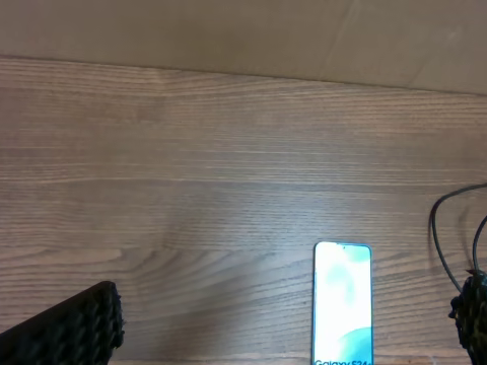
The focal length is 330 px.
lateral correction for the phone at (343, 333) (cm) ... right: 8
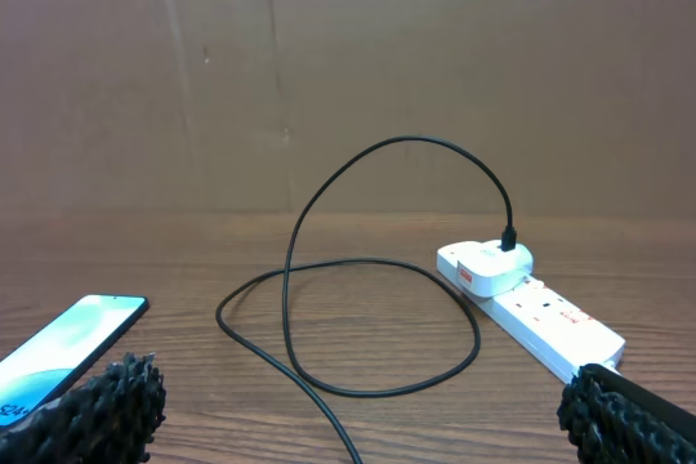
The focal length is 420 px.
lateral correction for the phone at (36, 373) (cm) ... left: 28
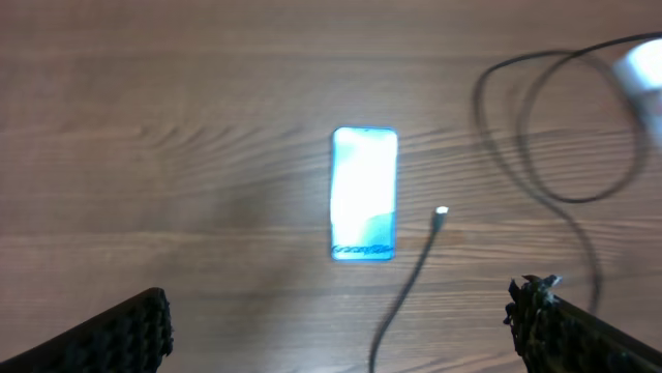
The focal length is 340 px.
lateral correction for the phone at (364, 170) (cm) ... right: 4
